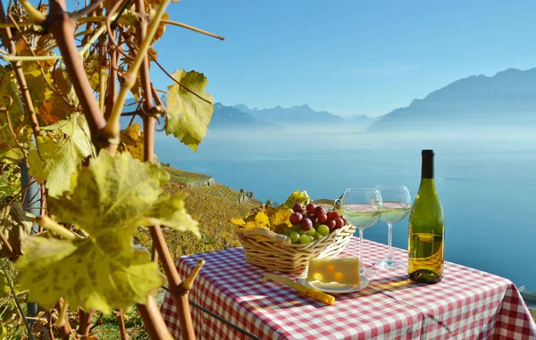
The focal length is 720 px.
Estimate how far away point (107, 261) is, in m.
0.750
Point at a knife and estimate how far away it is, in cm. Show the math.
Location: (301, 288)
Opposite edges: (264, 275), (334, 301)
Apparent span = sqrt((334 - 264)**2 + (301 - 275)**2) = 75 px
Actual span ~ 15.2 cm
Depth = focal length * actual span / apparent span = 720 * 15.2 / 75 = 145.9 cm
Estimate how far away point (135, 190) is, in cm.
75.5
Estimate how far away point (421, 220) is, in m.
1.653
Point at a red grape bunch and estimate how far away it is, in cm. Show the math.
Location: (312, 223)
Opposite edges: (285, 228), (343, 217)
Apparent span = sqrt((343 - 285)**2 + (228 - 217)**2) = 59 px
Actual span ~ 13.6 cm
Depth = focal length * actual span / apparent span = 720 * 13.6 / 59 = 166.0 cm
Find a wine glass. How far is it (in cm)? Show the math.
Location: (361, 214)
Opposite edges: (359, 187), (365, 276)
Apparent span = sqrt((365 - 359)**2 + (276 - 187)**2) = 89 px
Actual span ~ 20.2 cm
Depth = focal length * actual span / apparent span = 720 * 20.2 / 89 = 163.4 cm
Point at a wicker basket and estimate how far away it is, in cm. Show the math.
Location: (288, 251)
Opposite edges: (244, 250), (345, 245)
Apparent span = sqrt((345 - 244)**2 + (250 - 245)**2) = 101 px
Actual span ~ 22.9 cm
Depth = focal length * actual span / apparent span = 720 * 22.9 / 101 = 163.2 cm
